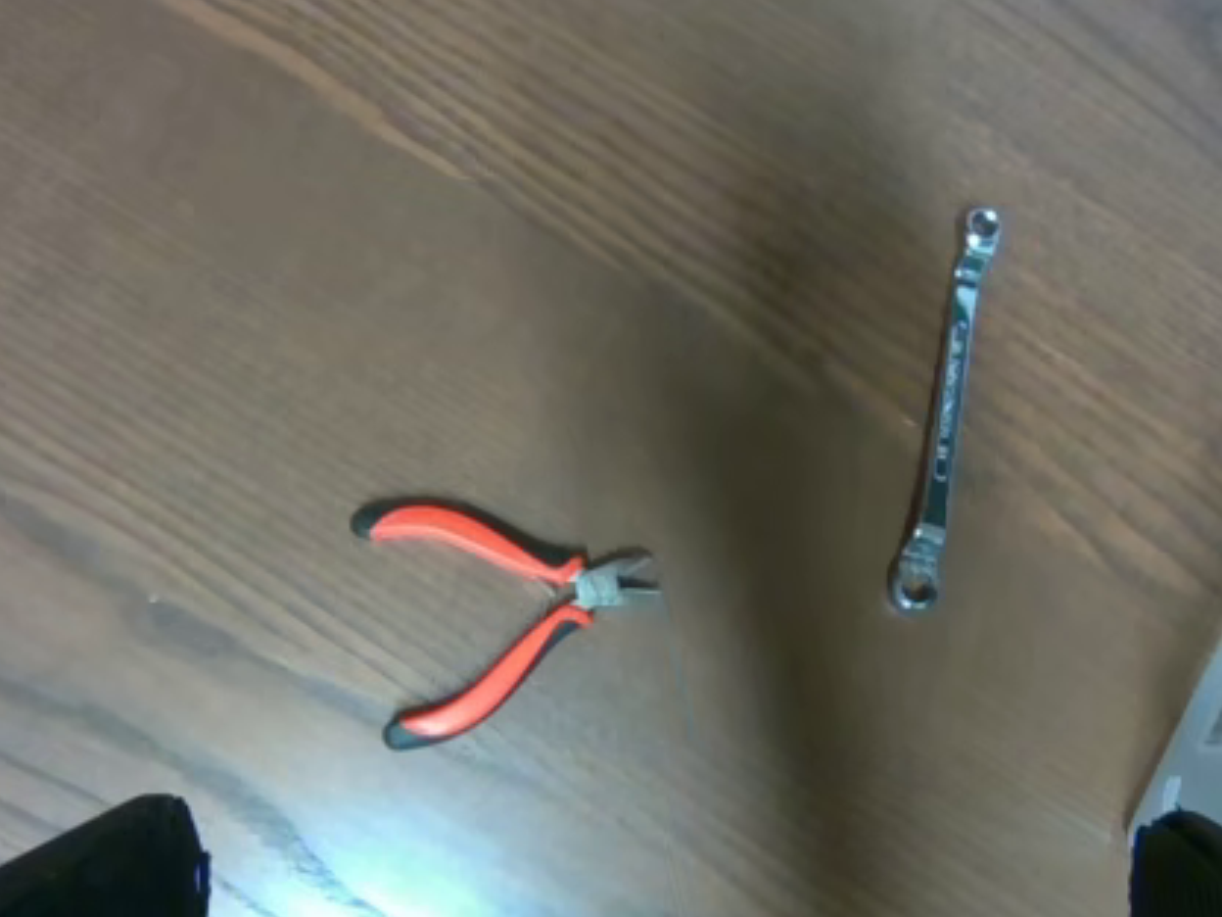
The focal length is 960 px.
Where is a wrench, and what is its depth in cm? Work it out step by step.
Pixel: (915, 565)
Endpoints: (909, 613), (979, 210)
Span in pixels = √((979 - 909)² + (613 - 210)²) = 409 px
Real span ≈ 17.1 cm
Distance from the camera = focal length · real span / span in pixels = 960 · 17.1 / 409 = 40.1 cm
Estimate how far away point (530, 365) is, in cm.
36.2
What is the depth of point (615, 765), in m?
0.344
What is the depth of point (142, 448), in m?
0.338
